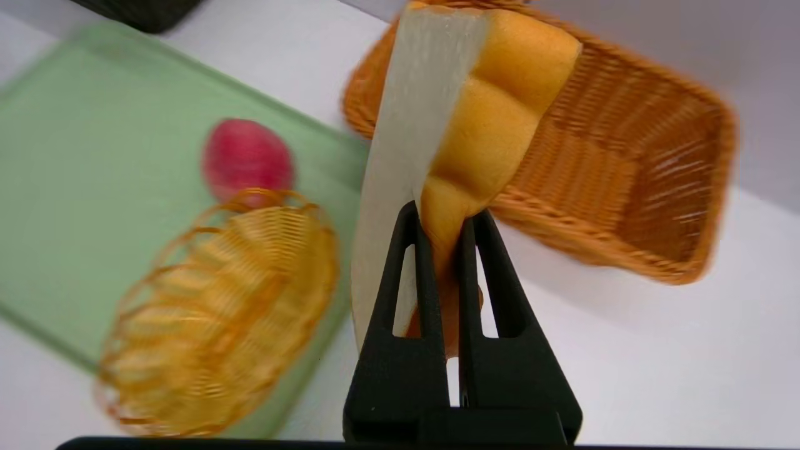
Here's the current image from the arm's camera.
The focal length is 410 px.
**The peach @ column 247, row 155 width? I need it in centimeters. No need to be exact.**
6 cm

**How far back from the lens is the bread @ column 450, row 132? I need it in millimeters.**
92 mm

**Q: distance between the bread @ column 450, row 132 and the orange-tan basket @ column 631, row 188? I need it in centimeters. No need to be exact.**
36 cm

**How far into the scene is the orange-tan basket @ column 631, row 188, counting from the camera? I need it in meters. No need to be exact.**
0.39 m

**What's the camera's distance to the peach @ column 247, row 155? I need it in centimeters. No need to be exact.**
30 cm

